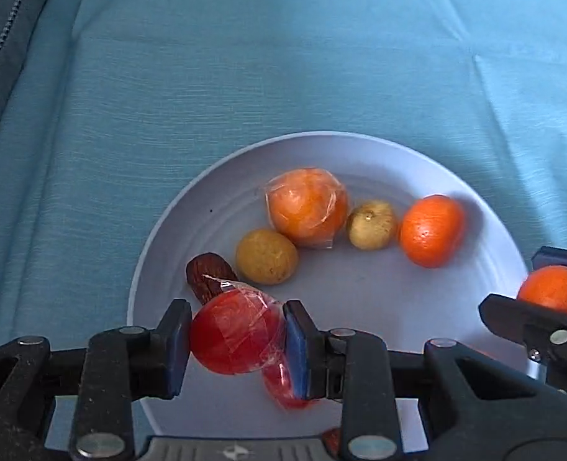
the brown date at (210, 273) distance from lens = 20.4 centimeters
closest to lens, the pale blue plate at (377, 294) or the blue cloth at (315, 45) = The pale blue plate
the red wrapped fruit at (235, 334) observed depth = 13.5 centimeters
